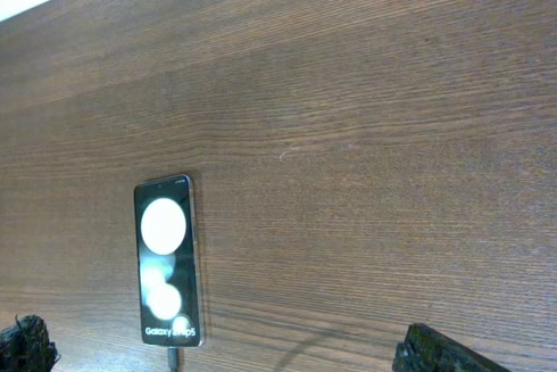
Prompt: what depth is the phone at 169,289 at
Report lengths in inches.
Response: Approximately 14.2in.

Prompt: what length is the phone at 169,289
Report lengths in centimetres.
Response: 16.3cm end to end.

